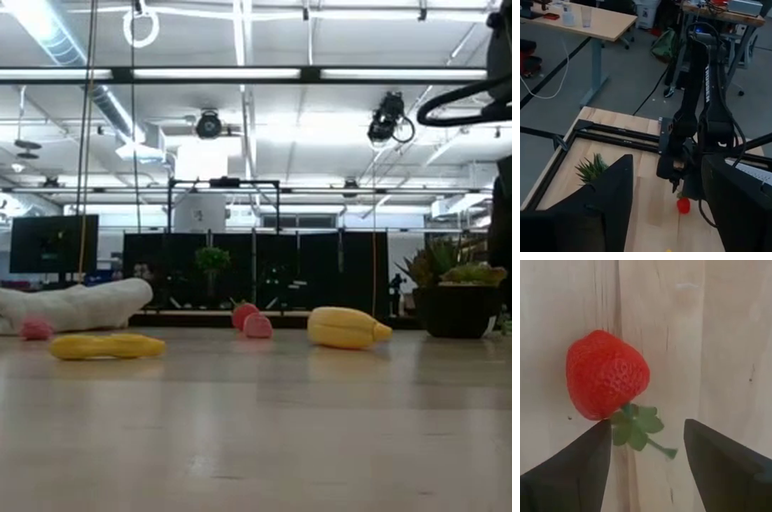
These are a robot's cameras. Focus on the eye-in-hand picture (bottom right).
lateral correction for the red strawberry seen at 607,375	left
